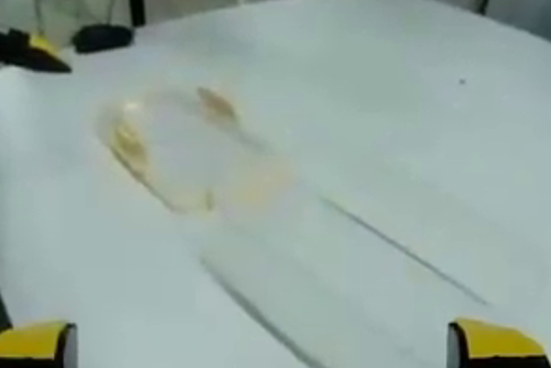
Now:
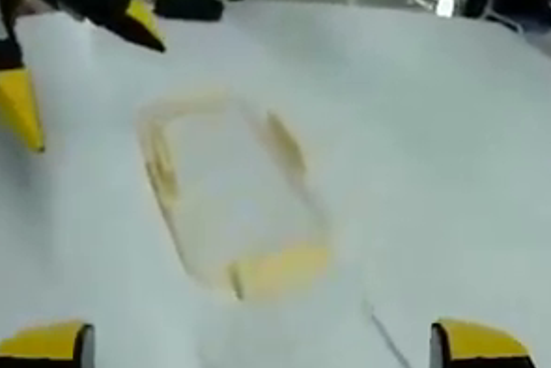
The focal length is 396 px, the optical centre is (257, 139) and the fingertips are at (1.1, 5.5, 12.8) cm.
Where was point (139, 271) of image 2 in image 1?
[131, 218]
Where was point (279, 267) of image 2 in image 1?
[241, 188]
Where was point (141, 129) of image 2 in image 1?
[97, 129]
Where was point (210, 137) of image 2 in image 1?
[156, 119]
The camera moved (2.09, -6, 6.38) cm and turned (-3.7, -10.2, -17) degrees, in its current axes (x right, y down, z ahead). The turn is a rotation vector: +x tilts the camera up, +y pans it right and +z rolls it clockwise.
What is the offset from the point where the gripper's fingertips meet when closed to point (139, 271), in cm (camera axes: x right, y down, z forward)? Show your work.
In image 1: (131, 218)
Lens distortion: large, but it mostly cancels out here
With the camera's turn undone = (131, 218) rotated by (3.7, 10.2, 17) degrees = (192, 161)
Parallax in y = 161 - 271 = -110 px
Pixels from centre = 161 - 139 = 22 px
Depth = (focal length · move down - pixels from centre · move ahead) / parallax = (396 · (-6) - 22 · 6.38) / (-110) = (-2376 - 140.36) / (-110) = -2516.36 / (-110) = 22.9 cm
Right of the camera ≈ -7.4 cm
Down from the camera ≈ 8.2 cm
From the fingertips = (right, down, depth) - fingertips = (-7.4, 8.2, 22.9) - (1.1, 5.5, 12.8) = (-8.5, 2.7, 10.1) cm
If I closed now, would that point be between the fingertips? no
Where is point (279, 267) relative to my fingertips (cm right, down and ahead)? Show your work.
In image 1: (241, 188)
Lens distortion: small
With the camera's turn undone = (241, 188) rotated by (3.7, 10.2, 17) degrees = (301, 166)
Parallax in y = 166 - 267 = -101 px
Pixels from centre = 166 - 139 = 27 px
Depth = (focal length · move down - pixels from centre · move ahead) / parallax = (396 · (-6) - 27 · 6.38) / (-101) = (-2376 - 172.26) / (-101) = -2548.26 / (-101) = 25.2 cm
Right of the camera ≈ 1.5 cm
Down from the camera ≈ 8.4 cm
From the fingertips = (right, down, depth) - fingertips = (1.5, 8.4, 25.2) - (1.1, 5.5, 12.8) = (0.4, 2.9, 12.4) cm
If I closed now, would that point be between the fingertips? no
